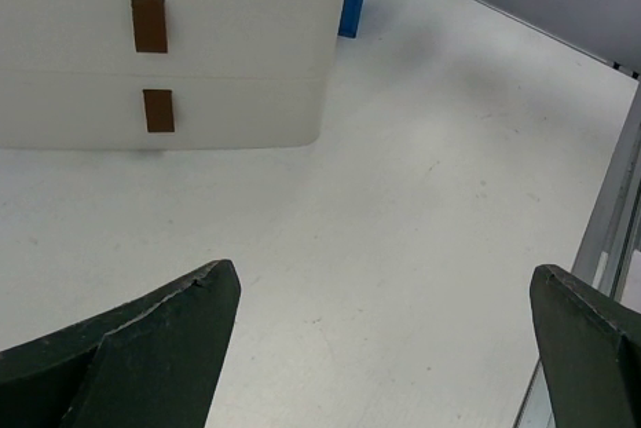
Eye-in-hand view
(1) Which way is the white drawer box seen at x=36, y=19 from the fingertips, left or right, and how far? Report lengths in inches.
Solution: left 9.0
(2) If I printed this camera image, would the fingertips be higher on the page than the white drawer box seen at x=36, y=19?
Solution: no
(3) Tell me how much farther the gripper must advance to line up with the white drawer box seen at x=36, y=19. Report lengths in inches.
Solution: 9.0
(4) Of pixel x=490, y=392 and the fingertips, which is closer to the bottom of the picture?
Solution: pixel x=490, y=392
